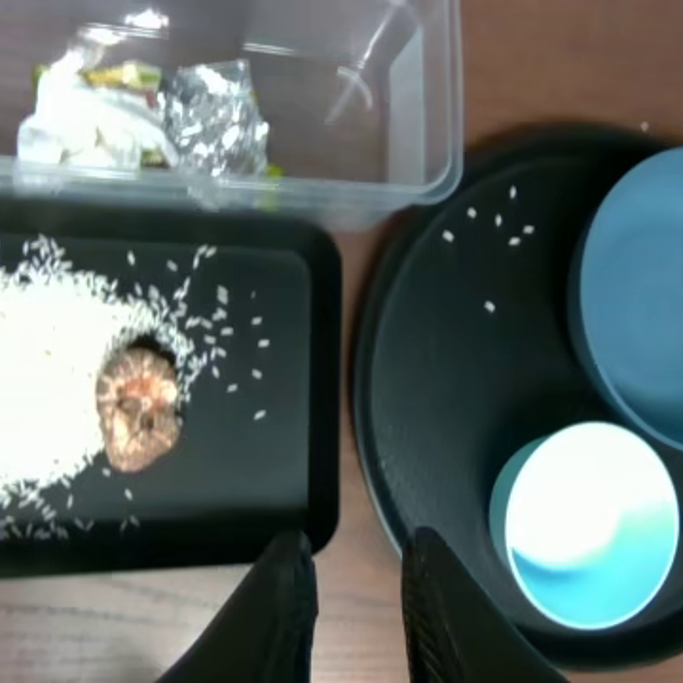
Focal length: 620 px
* **the shallow black tray at [243, 484] axial distance ahead of gripper (cm):** 21.6
* **side shift to align with the shallow black tray at [243, 484] (cm; use signs: + is right):** -6.7
